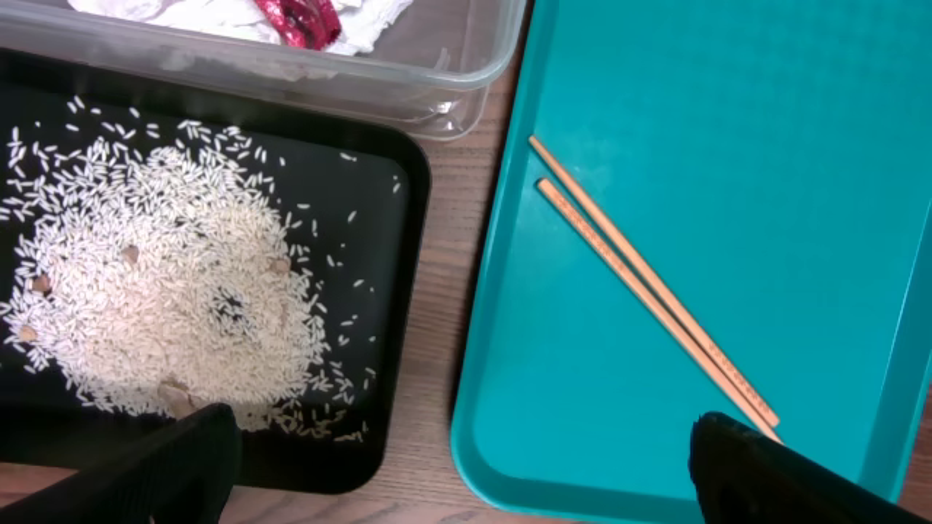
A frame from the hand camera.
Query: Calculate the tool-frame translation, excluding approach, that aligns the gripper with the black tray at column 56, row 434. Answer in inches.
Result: It's 8.6 inches left and 4.7 inches down.
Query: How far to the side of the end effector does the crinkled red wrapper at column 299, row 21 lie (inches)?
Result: 3.1 inches left, more or less.
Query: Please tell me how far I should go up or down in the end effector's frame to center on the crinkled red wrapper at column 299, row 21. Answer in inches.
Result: Shift 3.0 inches up.
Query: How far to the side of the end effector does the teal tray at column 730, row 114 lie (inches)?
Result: 6.4 inches right, more or less.
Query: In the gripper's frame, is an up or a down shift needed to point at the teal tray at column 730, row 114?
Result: Go up.
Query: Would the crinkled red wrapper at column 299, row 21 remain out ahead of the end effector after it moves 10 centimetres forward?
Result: Yes.
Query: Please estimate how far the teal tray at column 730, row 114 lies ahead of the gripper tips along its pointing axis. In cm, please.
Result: I'd say 23.0 centimetres.
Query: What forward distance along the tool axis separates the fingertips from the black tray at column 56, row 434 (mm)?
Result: That'd be 113 millimetres.
